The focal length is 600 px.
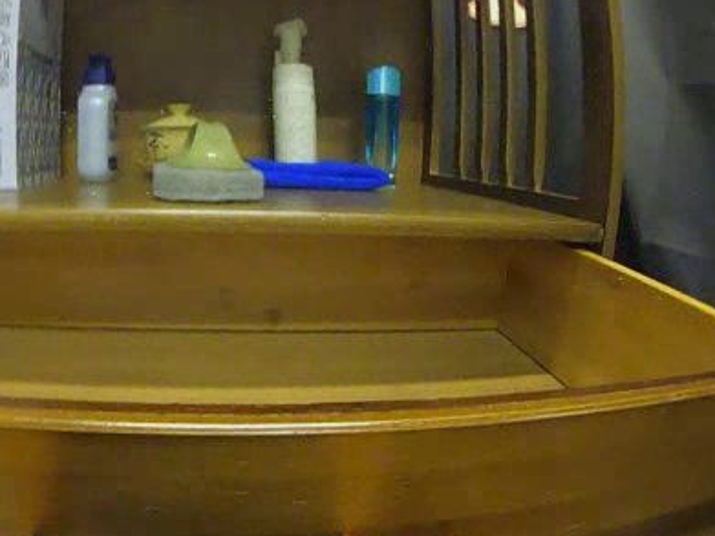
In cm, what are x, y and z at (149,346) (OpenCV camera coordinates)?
(-14.7, 6.4, 40.4)

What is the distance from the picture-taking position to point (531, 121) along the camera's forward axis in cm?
48.9

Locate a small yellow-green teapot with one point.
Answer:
(172, 136)

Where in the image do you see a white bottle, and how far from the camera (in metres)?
(97,117), 0.498 metres

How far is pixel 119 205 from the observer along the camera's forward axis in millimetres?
339

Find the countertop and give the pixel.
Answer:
(469,213)

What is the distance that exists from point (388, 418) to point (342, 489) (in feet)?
0.079

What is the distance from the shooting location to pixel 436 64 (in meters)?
0.670

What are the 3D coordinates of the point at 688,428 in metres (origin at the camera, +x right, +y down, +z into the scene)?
(0.117, 0.058, 0.174)

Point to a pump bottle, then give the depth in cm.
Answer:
(295, 99), 58.4 cm

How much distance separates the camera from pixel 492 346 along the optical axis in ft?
1.556

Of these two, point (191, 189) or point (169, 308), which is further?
point (169, 308)

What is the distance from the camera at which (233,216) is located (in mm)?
340

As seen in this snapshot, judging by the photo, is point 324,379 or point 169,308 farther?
point 169,308

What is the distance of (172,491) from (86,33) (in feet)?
2.102

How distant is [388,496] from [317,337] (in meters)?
0.315

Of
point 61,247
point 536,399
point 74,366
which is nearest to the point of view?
point 536,399

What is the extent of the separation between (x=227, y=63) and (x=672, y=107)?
2.997ft

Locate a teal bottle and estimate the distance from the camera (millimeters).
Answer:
[384, 117], 600 millimeters

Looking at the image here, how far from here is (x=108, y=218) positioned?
1.055 ft

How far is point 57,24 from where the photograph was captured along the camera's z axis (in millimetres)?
520

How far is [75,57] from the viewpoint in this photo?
23.18 inches
